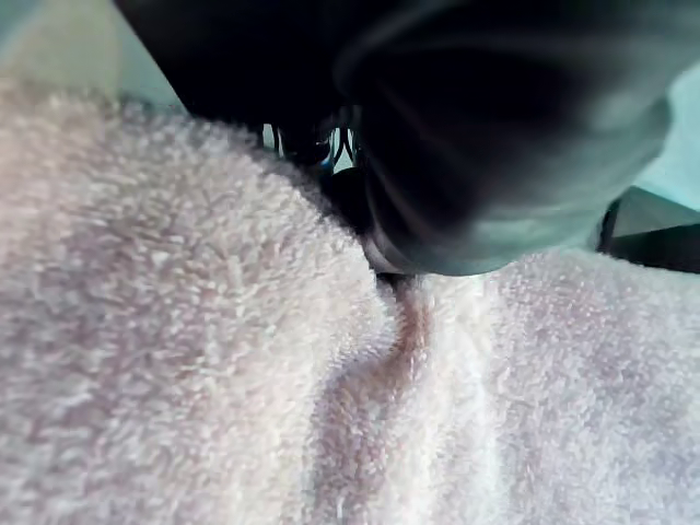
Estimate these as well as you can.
### What is the depth value of the surface at (72, 189)? Tell me briefly.
The depth is 7.8 cm.

### For the log: distance between the towel @ (165, 361) and the surface at (483, 293)? Tell me briefly. If it isn't there, say "null".
approx 7.5 cm

